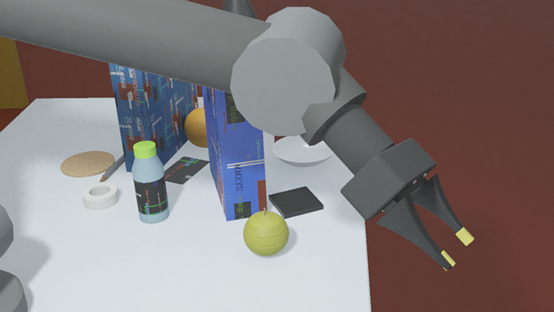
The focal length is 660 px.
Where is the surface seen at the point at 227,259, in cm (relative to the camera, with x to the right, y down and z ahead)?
(-6.6, 13.6, 87.4)

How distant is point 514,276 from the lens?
197.6cm

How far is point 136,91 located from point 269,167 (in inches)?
9.75

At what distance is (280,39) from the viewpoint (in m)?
0.594

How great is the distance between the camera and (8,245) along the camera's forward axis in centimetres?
77.3

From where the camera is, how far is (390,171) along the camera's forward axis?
22.61 inches

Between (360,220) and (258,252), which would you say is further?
(360,220)

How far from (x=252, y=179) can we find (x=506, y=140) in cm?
210.7

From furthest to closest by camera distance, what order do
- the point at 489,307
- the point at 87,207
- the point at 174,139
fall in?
the point at 489,307
the point at 174,139
the point at 87,207

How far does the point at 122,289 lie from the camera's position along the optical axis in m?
0.826

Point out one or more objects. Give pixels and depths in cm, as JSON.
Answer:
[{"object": "tile", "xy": [295, 202], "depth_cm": 98.0}, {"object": "bottle", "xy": [149, 184], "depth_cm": 93.0}, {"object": "bowl", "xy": [301, 152], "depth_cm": 113.4}]

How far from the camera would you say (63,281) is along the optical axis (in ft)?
2.772

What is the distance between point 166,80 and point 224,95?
256 millimetres

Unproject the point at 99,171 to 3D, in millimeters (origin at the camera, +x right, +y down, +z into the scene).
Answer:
(-295, 26, 1102)

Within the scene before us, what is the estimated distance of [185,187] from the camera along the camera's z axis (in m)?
1.051

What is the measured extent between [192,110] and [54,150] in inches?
10.14

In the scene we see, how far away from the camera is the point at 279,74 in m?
0.610

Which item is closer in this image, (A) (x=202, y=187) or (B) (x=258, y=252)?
(B) (x=258, y=252)
